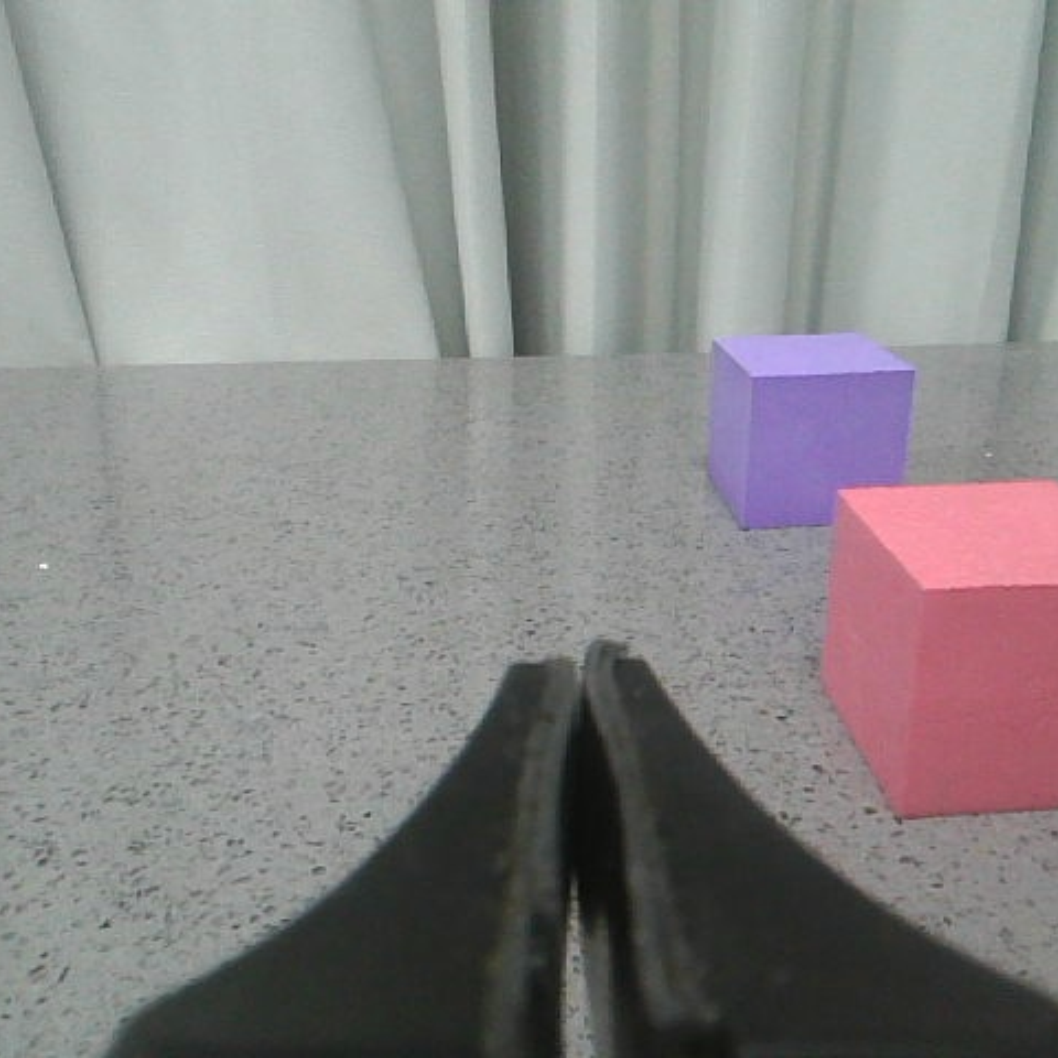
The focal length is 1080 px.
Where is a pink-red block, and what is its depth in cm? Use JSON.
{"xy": [1001, 649], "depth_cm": 23.7}
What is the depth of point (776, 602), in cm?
35.0
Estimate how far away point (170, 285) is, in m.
0.63
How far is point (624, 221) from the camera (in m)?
0.66
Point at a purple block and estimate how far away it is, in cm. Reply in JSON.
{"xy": [810, 408], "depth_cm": 39.0}
